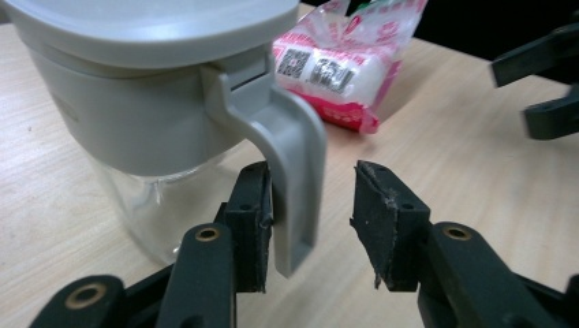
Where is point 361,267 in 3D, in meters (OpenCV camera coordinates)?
(0.037, 0.053, 0.153)

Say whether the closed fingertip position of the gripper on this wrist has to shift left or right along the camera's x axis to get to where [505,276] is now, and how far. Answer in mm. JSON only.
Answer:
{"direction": "right", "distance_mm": 30}

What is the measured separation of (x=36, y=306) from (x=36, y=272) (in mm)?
18

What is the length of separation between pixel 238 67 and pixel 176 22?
1.9 cm

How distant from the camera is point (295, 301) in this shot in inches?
5.41

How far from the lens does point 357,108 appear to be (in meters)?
0.206

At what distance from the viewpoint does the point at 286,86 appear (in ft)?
0.750

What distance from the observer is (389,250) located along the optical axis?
7.6 centimetres

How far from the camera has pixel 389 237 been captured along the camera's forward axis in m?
0.076

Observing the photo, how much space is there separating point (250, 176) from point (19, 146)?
20.8cm

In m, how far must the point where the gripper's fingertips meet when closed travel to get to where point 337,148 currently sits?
0.114

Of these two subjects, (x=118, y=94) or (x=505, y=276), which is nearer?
(x=505, y=276)

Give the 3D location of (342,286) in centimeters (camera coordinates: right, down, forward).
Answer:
(2.6, 6.0, 14.4)

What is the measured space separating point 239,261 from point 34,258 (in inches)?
5.32

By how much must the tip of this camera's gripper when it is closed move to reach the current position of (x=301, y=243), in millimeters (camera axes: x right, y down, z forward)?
(-5, 26, 12)

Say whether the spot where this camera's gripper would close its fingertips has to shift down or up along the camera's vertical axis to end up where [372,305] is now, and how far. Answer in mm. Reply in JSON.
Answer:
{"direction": "down", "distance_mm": 59}

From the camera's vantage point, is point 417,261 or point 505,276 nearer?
point 505,276

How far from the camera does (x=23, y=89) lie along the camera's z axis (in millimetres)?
255

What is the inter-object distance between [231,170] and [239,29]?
129 millimetres

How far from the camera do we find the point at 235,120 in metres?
0.082

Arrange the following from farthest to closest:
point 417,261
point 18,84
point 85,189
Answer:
1. point 18,84
2. point 85,189
3. point 417,261

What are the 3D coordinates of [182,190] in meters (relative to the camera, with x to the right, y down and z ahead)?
(-0.066, 0.016, 0.182)

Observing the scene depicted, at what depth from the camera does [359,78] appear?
211mm

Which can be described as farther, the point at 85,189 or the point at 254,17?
the point at 85,189

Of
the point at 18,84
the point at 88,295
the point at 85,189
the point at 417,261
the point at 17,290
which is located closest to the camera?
the point at 88,295

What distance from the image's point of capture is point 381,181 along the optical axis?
86 mm

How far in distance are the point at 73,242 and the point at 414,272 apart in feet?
0.537
